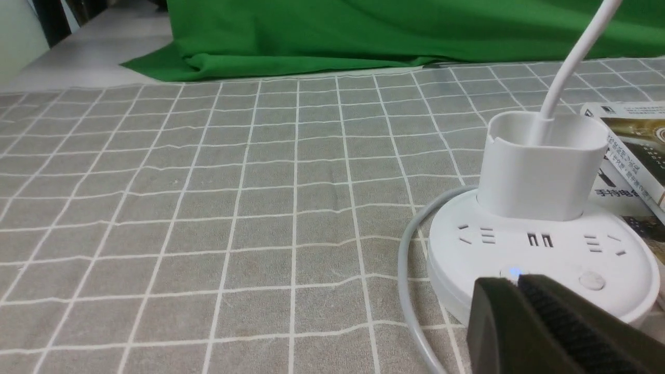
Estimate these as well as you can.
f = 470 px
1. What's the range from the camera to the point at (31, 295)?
Approx. 0.335 m
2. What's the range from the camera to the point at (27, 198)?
Approx. 0.437 m
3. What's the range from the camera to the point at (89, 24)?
Approx. 0.901 m
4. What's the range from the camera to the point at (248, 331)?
Approx. 0.297 m
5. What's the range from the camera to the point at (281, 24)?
Approx. 0.633 m
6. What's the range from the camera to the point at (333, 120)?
Approx. 0.524 m
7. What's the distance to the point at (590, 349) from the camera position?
Approx. 0.087 m
